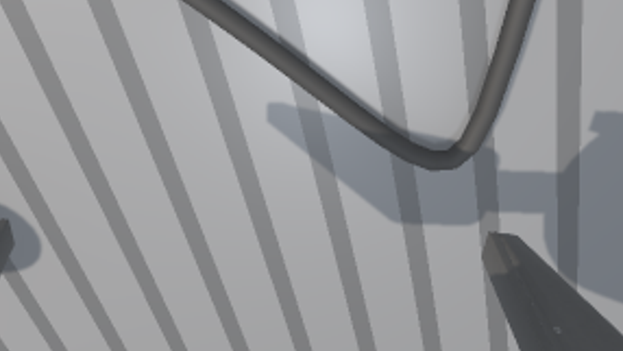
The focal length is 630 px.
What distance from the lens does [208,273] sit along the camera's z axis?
0.20 m

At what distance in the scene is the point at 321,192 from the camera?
0.18m

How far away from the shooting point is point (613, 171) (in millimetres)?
180

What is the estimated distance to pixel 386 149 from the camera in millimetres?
166

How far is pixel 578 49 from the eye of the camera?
0.16 meters

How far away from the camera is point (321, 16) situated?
0.481 ft

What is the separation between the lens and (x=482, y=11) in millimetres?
149

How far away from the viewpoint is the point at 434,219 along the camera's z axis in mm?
188
